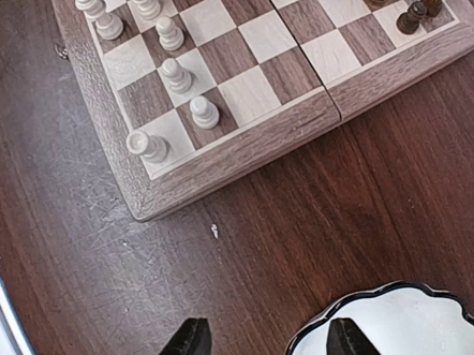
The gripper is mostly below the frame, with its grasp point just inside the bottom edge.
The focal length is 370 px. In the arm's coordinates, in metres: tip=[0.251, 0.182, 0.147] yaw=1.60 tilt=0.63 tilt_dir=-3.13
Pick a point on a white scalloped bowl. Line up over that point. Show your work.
White scalloped bowl: at (402, 350)
Going straight down, the gripper lands at: (265, 271)
Error right in the image ≈ 0.084 m
Error up in the image ≈ -0.053 m
Image right, in the arm's axes = (cos(yaw), sin(yaw)) = (cos(1.60), sin(1.60)) = (-0.029, 1.000)
Image up, in the arm's axes = (-sin(yaw), cos(yaw)) = (-1.000, -0.029)
Move = error right · image right + error up · image up = 0.084 · (-0.029, 1.000) + (-0.053) · (-1.000, -0.029) = (0.051, 0.086) m
Target = tip + move = (0.251, 0.182) + (0.051, 0.086) = (0.302, 0.268) m
Distance to move = √(0.051² + 0.086²) = 0.100 m
Lined up before moving (within 0.02 m)? 0.100 ≥ 0.02, so no
